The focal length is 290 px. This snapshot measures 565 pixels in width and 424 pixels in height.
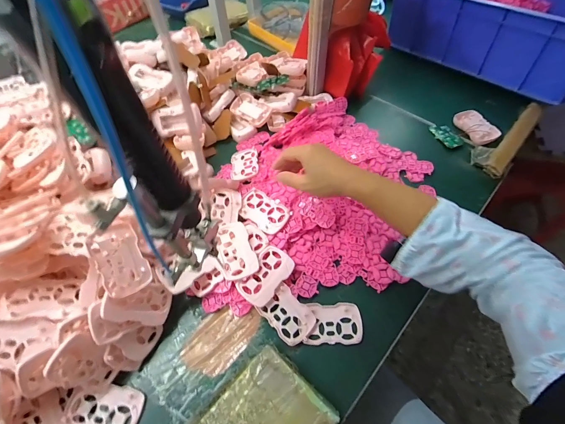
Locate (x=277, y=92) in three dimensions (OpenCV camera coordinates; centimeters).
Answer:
(-1.0, -26.9, 65.7)

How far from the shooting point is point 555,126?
34.06 inches

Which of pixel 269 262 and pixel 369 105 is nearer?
pixel 269 262

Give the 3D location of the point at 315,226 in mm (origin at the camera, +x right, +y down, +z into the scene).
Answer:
(54, 23, 478)

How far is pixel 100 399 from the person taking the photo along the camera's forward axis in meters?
0.37

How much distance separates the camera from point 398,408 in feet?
1.57

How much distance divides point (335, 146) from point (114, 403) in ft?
1.70

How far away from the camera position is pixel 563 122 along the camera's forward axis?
868 millimetres

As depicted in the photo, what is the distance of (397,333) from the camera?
0.41 metres

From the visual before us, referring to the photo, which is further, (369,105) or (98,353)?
(369,105)

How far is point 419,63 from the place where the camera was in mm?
767

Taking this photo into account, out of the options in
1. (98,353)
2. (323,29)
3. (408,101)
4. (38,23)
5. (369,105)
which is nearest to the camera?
(38,23)

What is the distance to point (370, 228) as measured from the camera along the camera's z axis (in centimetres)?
48.2

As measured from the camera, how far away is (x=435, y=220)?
13.20 inches

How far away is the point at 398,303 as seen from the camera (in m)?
0.43

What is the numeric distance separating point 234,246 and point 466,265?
0.992 ft

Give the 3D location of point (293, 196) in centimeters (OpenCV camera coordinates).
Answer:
(1.9, -2.7, 50.0)

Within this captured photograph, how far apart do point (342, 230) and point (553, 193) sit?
43.92 inches

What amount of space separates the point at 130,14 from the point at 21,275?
2.931ft

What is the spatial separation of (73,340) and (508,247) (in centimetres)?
49.1

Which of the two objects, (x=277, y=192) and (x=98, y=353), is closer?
(x=98, y=353)

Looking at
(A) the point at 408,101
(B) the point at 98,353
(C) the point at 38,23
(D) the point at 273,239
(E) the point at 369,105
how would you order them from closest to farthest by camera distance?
1. (C) the point at 38,23
2. (B) the point at 98,353
3. (D) the point at 273,239
4. (E) the point at 369,105
5. (A) the point at 408,101

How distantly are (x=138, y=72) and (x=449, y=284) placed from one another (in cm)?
64.5
